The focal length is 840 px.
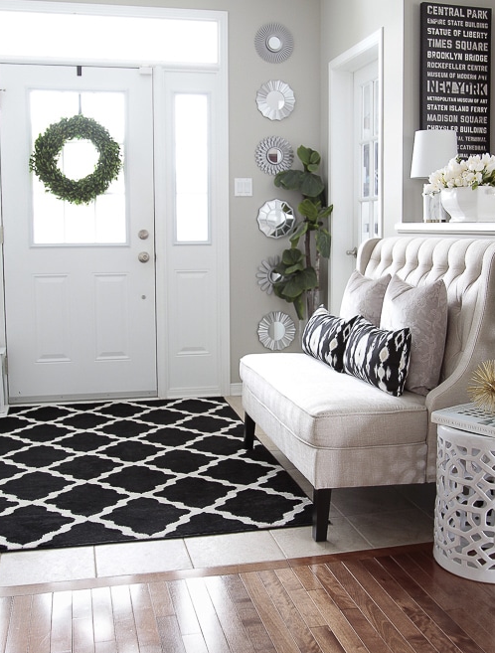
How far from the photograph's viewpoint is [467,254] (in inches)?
127

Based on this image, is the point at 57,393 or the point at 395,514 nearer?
the point at 395,514

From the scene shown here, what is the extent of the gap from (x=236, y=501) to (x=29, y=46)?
3.20 meters

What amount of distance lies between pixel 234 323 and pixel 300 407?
2.53 meters

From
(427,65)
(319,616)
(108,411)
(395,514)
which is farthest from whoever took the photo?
(108,411)

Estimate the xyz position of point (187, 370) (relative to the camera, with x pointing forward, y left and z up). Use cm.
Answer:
(553, 39, -29)

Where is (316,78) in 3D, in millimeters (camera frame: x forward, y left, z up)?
(5535, -450, 1612)

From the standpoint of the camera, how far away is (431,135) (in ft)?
12.7

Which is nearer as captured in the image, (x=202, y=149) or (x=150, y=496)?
(x=150, y=496)

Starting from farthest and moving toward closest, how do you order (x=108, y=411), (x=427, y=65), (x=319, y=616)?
(x=108, y=411), (x=427, y=65), (x=319, y=616)

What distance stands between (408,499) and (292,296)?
86.2 inches

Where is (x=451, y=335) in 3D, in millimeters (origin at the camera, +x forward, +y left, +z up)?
(3176, -774, -34)

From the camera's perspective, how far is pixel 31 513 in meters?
3.32

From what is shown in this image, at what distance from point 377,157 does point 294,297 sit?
103 cm

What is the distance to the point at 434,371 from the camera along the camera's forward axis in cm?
311

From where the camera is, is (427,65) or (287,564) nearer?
(287,564)

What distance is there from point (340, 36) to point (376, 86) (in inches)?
18.3

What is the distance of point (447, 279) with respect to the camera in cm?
332

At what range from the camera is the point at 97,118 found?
5.25 metres

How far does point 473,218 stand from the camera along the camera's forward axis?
3.53 meters

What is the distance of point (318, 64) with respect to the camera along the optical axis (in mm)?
5535

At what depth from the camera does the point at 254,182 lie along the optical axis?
549 centimetres

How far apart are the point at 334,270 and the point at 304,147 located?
0.81 meters
